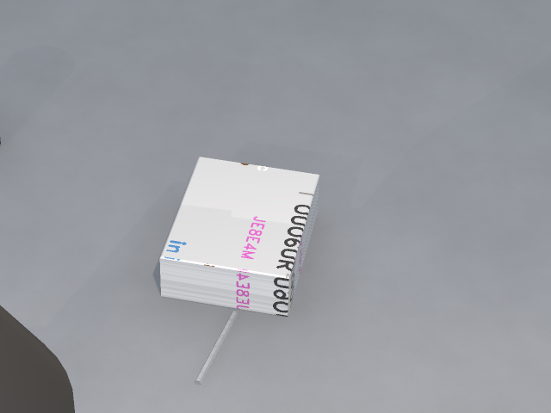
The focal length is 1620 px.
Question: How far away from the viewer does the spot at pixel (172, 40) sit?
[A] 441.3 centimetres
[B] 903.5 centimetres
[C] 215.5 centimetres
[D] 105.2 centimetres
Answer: D

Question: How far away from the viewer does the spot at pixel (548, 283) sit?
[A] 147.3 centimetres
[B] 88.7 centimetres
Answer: B

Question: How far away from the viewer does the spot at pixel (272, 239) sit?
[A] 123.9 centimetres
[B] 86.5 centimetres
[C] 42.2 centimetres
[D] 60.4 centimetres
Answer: B

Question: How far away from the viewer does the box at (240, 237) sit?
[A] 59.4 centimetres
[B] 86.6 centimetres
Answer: B

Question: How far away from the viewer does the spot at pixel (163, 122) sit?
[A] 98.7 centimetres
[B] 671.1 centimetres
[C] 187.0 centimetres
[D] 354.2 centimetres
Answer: A

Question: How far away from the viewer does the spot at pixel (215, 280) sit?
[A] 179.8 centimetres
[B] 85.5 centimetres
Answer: B

